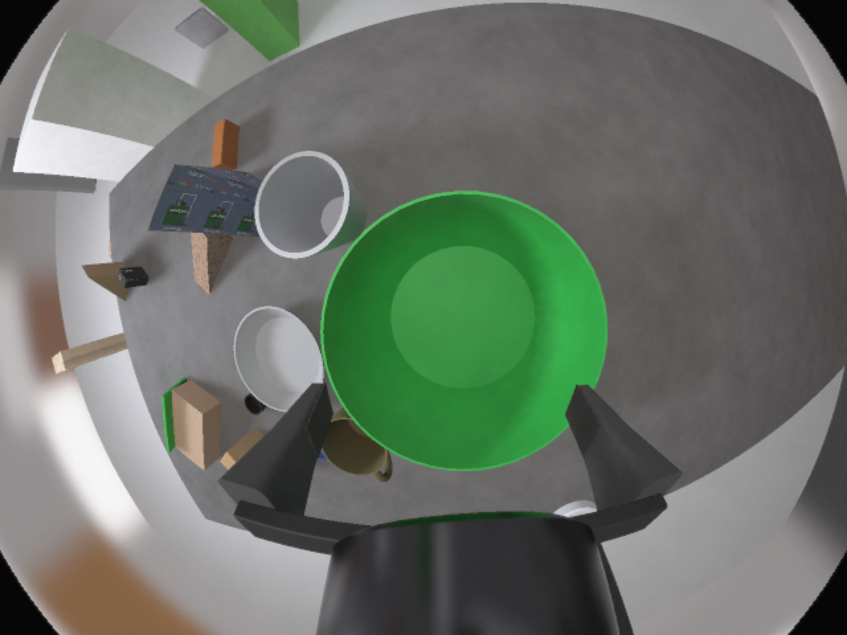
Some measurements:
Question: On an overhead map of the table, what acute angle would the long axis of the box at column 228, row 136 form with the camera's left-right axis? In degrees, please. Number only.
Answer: 85

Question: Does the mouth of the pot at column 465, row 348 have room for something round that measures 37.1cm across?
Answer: No.

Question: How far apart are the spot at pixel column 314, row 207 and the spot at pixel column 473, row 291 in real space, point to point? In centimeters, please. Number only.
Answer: 19.9

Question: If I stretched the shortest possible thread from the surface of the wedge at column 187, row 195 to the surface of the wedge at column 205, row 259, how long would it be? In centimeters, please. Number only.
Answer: 2.6

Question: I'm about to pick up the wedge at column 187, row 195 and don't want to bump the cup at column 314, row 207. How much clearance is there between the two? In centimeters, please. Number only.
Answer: 4.6

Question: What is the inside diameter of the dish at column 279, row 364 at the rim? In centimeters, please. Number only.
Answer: 13.2

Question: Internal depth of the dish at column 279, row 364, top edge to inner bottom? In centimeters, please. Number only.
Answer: 2.7

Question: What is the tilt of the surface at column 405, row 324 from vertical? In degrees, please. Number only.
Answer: 90

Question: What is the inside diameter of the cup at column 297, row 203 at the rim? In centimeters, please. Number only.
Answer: 8.4

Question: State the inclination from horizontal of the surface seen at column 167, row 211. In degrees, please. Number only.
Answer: 90

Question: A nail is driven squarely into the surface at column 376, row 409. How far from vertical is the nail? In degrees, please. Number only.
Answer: 83

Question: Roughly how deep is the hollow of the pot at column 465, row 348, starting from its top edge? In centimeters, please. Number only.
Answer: 11.0

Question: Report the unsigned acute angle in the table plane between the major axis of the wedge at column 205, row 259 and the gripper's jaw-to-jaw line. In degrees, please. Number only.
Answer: 55

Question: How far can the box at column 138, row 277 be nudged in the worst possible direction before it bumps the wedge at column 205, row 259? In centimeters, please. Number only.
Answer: 14.4

